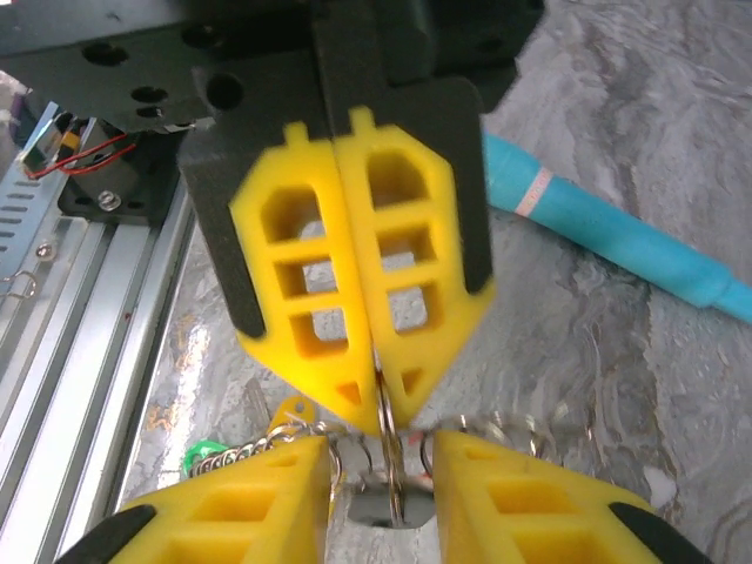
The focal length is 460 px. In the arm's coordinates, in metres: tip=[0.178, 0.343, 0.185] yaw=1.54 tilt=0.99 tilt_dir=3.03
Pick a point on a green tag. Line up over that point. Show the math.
Green tag: at (202, 451)
Spot straight below the gripper: (345, 518)
Offset right in the image ≈ -0.077 m
Offset up in the image ≈ 0.032 m
Image right, in the arm's axes = (cos(yaw), sin(yaw)) = (cos(1.54), sin(1.54)) = (0.031, 1.000)
Image up, in the arm's axes = (-sin(yaw), cos(yaw)) = (-1.000, 0.031)
Move = offset right * image right + offset up * image up = -0.077 * (0.031, 1.000) + 0.032 * (-1.000, 0.031) = (-0.034, -0.076) m
New position = tip + move = (0.178, 0.343) + (-0.034, -0.076) = (0.144, 0.267) m
Distance to move = sqrt((-0.034)^2 + (-0.076)^2) = 0.083 m
Lined up before moving (within 0.02 m)? 0.083 >= 0.02, so no
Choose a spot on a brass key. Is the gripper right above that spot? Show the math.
Brass key: at (282, 415)
Spot straight below the gripper: (345, 518)
Offset right in the image ≈ -0.036 m
Offset up in the image ≈ 0.052 m
Image right, in the arm's axes = (cos(yaw), sin(yaw)) = (cos(1.54), sin(1.54)) = (0.031, 1.000)
Image up, in the arm's axes = (-sin(yaw), cos(yaw)) = (-1.000, 0.031)
Move = offset right * image right + offset up * image up = -0.036 * (0.031, 1.000) + 0.052 * (-1.000, 0.031) = (-0.053, -0.034) m
New position = tip + move = (0.178, 0.343) + (-0.053, -0.034) = (0.125, 0.309) m
Distance to move = sqrt((-0.053)^2 + (-0.034)^2) = 0.063 m
Lined up (within 0.02 m)? 0.063 >= 0.02, so no
